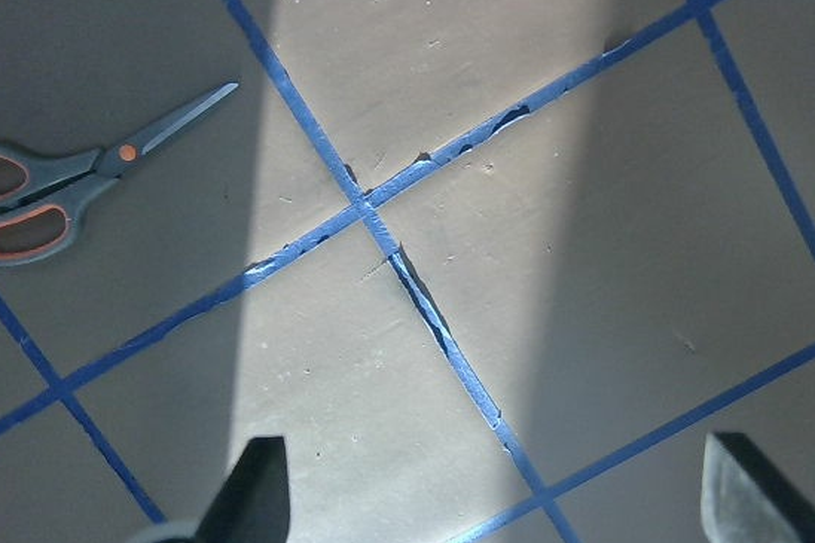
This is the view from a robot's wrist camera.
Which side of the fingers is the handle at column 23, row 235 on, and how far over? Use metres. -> 0.283 metres left or so.
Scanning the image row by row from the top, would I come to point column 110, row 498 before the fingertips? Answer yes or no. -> No.
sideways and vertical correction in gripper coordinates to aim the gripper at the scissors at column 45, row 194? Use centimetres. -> Go 26.4 centimetres left and 3.2 centimetres up.
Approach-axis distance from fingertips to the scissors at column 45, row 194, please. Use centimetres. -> 27.4 centimetres more.
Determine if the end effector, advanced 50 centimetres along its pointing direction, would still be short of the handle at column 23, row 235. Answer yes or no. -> no
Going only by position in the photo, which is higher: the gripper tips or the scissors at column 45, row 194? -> The scissors at column 45, row 194 is higher in the photo.
